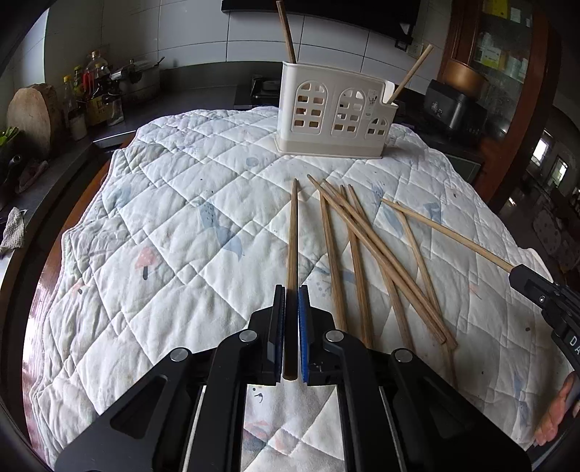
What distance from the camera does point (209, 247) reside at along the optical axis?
20.0 centimetres

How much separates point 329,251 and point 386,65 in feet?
3.986

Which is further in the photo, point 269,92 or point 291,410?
point 269,92

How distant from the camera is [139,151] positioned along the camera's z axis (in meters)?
0.304

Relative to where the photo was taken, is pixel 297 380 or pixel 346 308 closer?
pixel 297 380

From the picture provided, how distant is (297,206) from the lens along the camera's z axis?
0.800 ft

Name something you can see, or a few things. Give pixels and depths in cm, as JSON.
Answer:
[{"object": "quilt", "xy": [174, 203], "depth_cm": 23.7}]

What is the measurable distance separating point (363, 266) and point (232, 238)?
12.8 cm

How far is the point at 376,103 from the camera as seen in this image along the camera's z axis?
28.5 centimetres

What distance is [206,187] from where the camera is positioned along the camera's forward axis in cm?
26.2

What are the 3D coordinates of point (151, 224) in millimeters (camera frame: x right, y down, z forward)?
(-153, -13, 212)

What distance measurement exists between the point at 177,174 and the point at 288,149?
0.172m

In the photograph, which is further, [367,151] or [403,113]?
[403,113]

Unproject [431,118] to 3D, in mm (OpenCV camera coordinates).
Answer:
(665, -552, 790)

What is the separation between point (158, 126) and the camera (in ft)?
1.329

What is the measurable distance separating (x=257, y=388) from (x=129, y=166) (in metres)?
0.360

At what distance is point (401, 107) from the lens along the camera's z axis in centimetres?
75.7

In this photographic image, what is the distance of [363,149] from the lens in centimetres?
35.3
